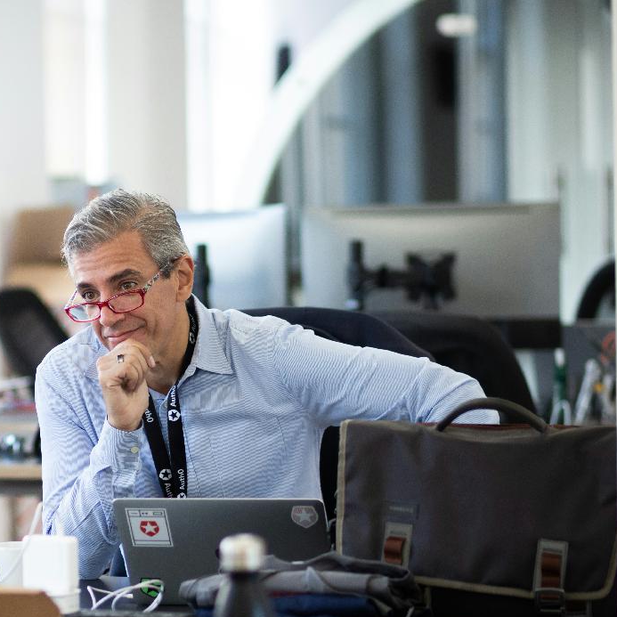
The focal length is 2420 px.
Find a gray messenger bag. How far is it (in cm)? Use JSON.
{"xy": [486, 514], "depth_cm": 330.1}
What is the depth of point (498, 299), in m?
5.759
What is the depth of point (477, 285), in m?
5.755
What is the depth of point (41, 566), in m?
3.383
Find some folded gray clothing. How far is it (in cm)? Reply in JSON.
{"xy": [322, 580], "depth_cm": 326.8}
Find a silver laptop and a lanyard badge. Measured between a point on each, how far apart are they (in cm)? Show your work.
Silver laptop: pixel (202, 530), depth ~ 343.7 cm
Lanyard badge: pixel (174, 424), depth ~ 405.7 cm
Gap in the image plane ~ 15.8 cm
Depth gap = 405.7 - 343.7 = 62.0 cm
Total distance = sqrt(gap in the image plane**2 + depth gap**2) = sqrt(15.8**2 + 62.0**2) = 64.0 cm
